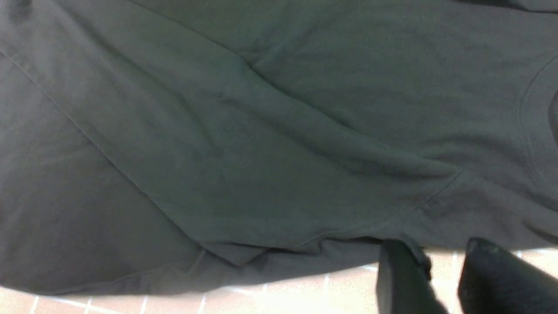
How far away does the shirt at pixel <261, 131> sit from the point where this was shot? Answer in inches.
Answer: 14.6 inches from the camera.
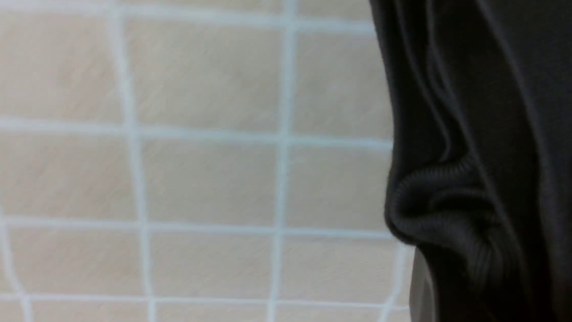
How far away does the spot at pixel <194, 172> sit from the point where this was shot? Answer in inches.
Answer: 6.0 inches from the camera.
